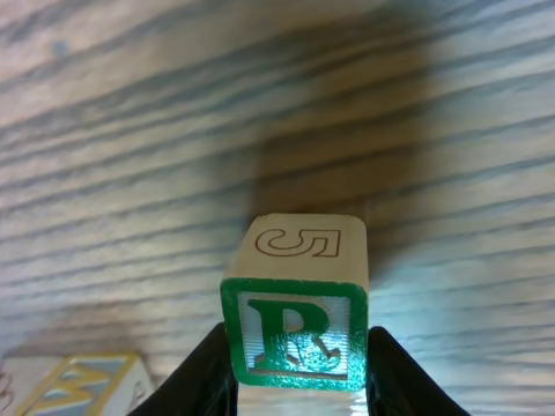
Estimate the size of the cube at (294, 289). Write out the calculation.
Actual size ≈ 4.1 cm
Edges: (291, 387), (297, 214)
Apparent size = √((297 - 291)² + (387 - 214)²) = 173 px
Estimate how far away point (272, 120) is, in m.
0.092
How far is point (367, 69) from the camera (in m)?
0.085
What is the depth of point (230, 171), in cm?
9.8
